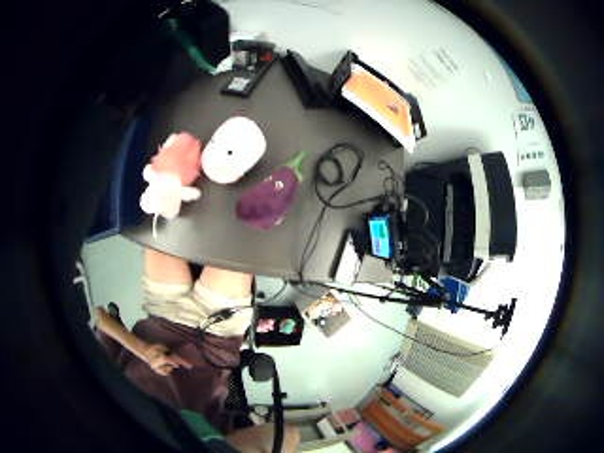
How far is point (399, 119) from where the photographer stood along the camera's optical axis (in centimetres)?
36.5

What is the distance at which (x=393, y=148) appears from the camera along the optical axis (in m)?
0.474

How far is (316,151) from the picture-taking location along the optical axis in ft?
1.200

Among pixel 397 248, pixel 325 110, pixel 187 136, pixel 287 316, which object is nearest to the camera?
pixel 187 136

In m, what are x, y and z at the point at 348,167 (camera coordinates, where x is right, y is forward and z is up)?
(0.124, 0.400, 0.152)

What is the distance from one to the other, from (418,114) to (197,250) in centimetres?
90.8

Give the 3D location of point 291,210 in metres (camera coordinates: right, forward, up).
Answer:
(-0.036, 0.340, 0.019)

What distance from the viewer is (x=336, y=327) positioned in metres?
0.932

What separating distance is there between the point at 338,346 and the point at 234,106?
1928 millimetres

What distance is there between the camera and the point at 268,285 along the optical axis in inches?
40.90

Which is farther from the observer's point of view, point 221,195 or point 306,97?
point 306,97

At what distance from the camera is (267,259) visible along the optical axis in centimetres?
31.6

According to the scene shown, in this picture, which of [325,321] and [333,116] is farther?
[325,321]

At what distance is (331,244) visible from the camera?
37.1 centimetres

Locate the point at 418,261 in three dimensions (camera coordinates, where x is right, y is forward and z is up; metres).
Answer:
(0.363, 0.377, -0.141)

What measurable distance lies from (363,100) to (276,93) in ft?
0.845

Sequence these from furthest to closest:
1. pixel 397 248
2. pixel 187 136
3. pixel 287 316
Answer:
pixel 287 316 > pixel 397 248 > pixel 187 136

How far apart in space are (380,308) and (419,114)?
5.774 feet

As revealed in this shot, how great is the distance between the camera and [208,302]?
33.1cm

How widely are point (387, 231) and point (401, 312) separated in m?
1.836

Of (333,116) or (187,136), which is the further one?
(333,116)

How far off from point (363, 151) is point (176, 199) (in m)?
0.512

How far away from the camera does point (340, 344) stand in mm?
1148
